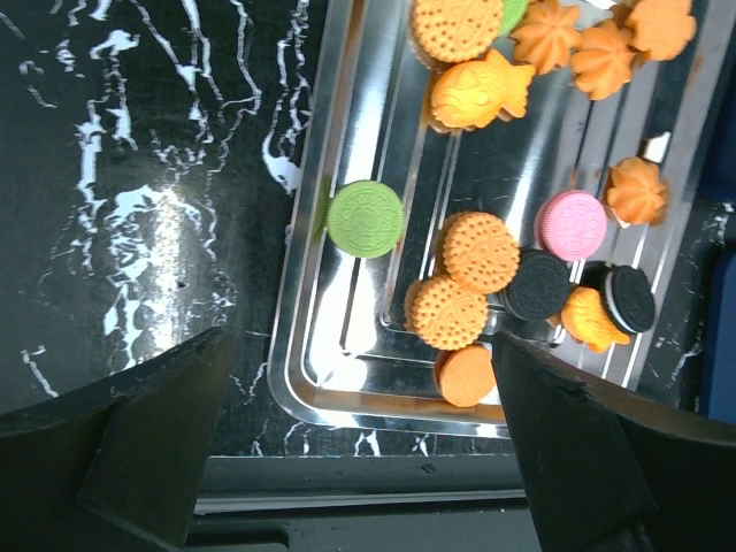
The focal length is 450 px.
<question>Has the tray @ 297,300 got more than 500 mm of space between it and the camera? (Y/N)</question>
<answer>N.</answer>
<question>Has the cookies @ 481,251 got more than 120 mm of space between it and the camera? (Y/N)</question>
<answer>Y.</answer>
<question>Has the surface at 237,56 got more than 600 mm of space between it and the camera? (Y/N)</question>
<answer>N.</answer>
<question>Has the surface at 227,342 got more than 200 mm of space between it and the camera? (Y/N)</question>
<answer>N.</answer>
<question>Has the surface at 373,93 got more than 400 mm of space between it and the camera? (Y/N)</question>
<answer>N.</answer>
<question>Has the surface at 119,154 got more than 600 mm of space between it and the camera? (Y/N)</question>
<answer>N.</answer>
